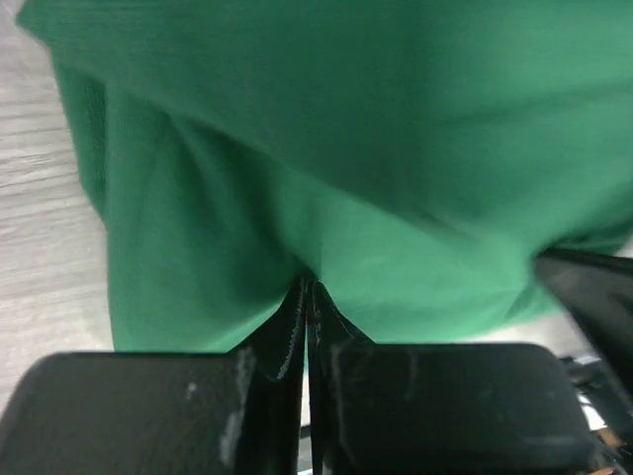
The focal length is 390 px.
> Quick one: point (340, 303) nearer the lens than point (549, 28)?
No
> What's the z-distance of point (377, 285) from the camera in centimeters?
16.1 cm
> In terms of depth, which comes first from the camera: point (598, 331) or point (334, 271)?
Point (334, 271)
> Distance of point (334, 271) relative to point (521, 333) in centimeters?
21.6 cm
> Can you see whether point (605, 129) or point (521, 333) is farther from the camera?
Point (521, 333)
